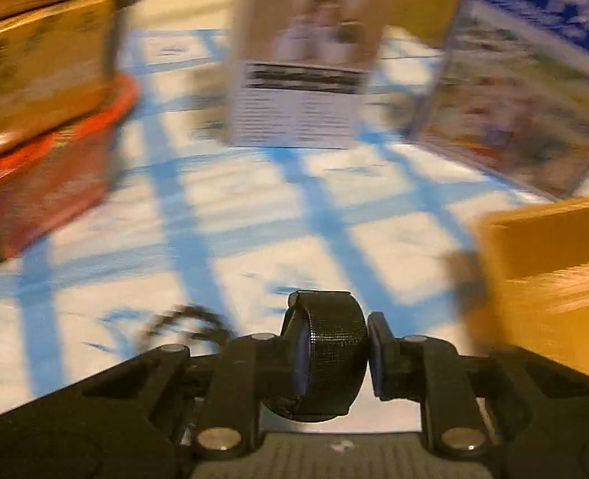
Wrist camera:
Depth of point (61, 351) from the viewer? (in cm)
Answer:
22.7
Determine whether point (43, 28) is positioned at a distance of less than 10 cm from the camera. Reply YES or NO.
Answer:
NO
Checking: how far is point (143, 254) from my camera right now? (in cm)
Answer:
29.1
Does point (54, 332) lie farther from the camera than point (326, 155)? Reply YES or NO.
Answer:
NO
What depth does the camera see point (428, 420) at? (in cm)
Answer:
6.5
